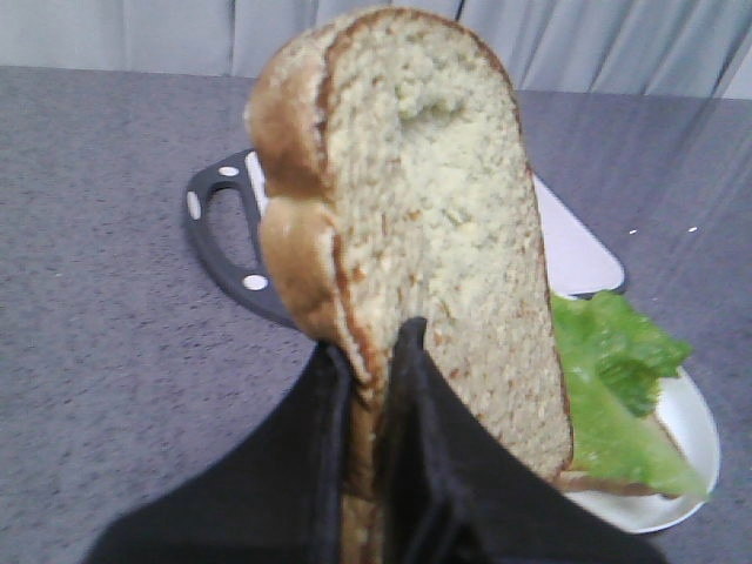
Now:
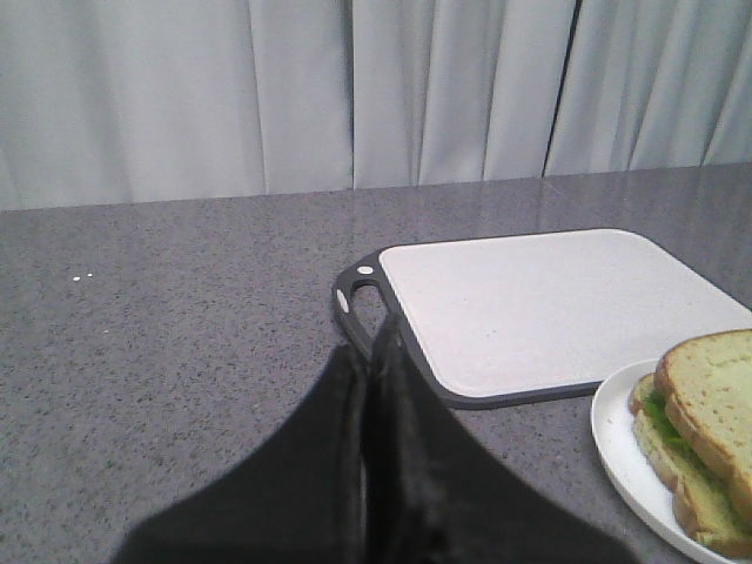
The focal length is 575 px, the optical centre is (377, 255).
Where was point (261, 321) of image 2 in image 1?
[96, 220]
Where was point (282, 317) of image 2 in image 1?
[123, 218]
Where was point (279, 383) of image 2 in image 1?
[106, 294]
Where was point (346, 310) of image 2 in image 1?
[195, 216]
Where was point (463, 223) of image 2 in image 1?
hidden
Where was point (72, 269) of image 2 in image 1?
out of view
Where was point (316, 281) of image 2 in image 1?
[170, 178]
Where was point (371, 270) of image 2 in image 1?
[236, 172]
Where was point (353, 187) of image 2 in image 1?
[231, 74]
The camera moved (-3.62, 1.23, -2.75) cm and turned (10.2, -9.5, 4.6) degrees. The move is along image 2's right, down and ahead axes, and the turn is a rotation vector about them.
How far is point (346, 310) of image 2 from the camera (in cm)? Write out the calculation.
In image 1: (195, 216)
Lens distortion: small
With the camera's turn undone = (195, 216) rotated by (-10.2, 9.5, -4.6) degrees = (297, 329)
Parallax in x = 297 - 346 = -49 px
Pixels from centre = 297 - 377 = -80 px
Depth = (focal length × move right - pixels from centre × move ahead) / parallax = (575 × (-3.62) - (-80) × (-2.75)) / (-49) = (-2081.5 - 220) / (-49) = -2301.5 / (-49) = 47.0 cm
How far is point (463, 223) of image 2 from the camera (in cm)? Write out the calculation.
In image 1: hidden, so can't triangulate
Depth by eye ≈ 68.2 cm
